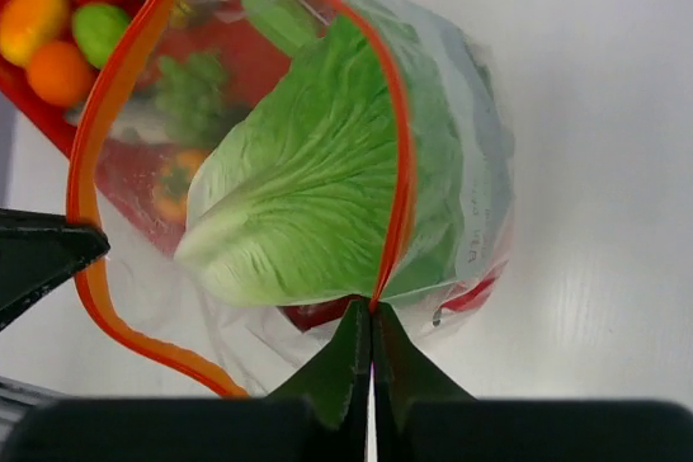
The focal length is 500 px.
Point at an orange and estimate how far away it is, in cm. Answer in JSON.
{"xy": [60, 75], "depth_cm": 54.0}
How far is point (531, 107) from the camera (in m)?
0.45
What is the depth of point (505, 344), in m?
0.45
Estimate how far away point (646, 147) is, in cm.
41.7
